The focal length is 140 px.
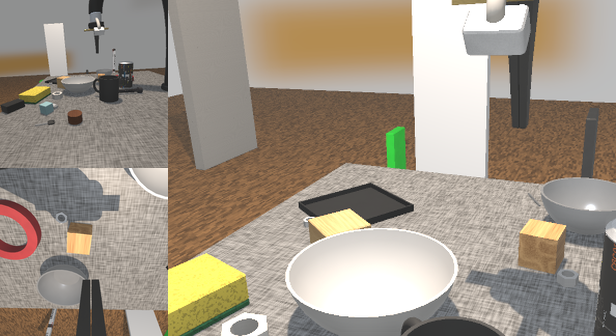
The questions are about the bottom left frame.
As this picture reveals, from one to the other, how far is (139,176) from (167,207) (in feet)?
0.317

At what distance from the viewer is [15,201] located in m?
0.255

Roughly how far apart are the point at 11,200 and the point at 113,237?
0.193m

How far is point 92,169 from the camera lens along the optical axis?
0.218 meters

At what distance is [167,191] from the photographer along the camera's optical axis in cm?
19.0

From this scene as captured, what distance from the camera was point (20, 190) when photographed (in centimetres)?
24.5

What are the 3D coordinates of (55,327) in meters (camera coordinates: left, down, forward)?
(0.357, 0.955, 1.839)

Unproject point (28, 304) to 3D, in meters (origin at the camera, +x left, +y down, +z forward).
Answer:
(0.160, 0.151, 0.423)

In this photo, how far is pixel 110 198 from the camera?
24.0 centimetres

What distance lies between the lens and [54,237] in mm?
291

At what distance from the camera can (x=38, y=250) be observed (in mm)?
312

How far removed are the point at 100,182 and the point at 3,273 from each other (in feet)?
0.989

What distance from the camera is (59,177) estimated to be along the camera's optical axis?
22.9 cm

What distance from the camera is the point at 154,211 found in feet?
0.812

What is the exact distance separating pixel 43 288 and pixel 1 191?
20.6 centimetres

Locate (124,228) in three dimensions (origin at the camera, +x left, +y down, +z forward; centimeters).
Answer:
(-7.7, -4.4, 27.0)

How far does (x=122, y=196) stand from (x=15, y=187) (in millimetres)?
177
